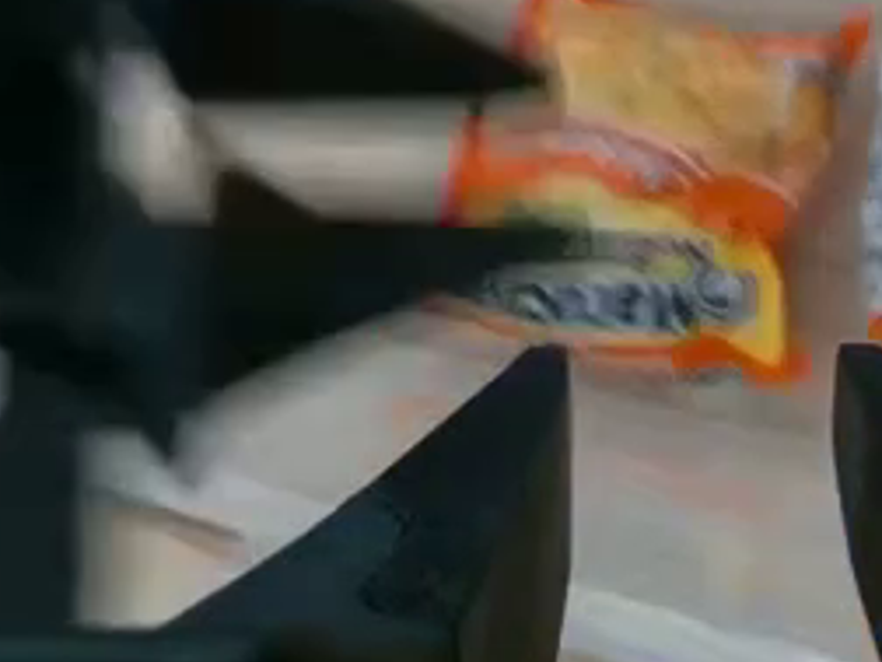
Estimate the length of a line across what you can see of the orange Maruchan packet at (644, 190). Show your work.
Actual size ≈ 9.7 cm
Endpoints: (605, 355), (688, 14)
Size in pixels = √((688 - 605)² + (355 - 14)²) = 351 px
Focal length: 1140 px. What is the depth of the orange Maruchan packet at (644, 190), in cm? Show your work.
Distance = focal length · actual size / size in pixels = 1140 · 9.7 / 351 = 31.5 cm
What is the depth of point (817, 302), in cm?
32.5
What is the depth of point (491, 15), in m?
0.39
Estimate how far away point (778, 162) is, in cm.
30.9
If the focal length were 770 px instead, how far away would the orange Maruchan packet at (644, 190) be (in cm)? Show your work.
Distance = focal length · actual size / size in pixels = 770 · 9.7 / 351 = 21.3 cm
